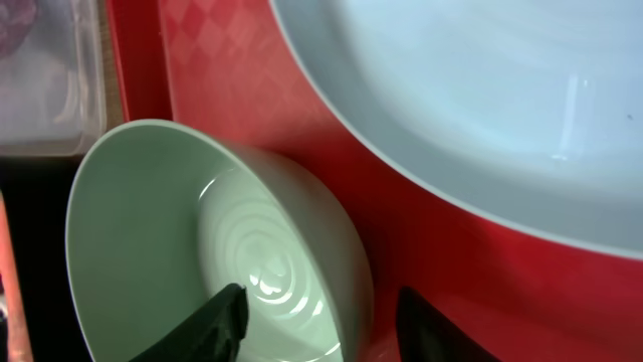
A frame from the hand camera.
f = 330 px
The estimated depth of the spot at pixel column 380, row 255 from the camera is 11.0cm.
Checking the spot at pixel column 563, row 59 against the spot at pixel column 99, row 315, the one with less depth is the spot at pixel column 563, row 59.
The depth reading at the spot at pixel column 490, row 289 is 9.5cm.
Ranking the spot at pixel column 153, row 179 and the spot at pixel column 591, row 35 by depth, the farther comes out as the spot at pixel column 153, row 179.
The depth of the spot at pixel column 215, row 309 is 7.4cm.
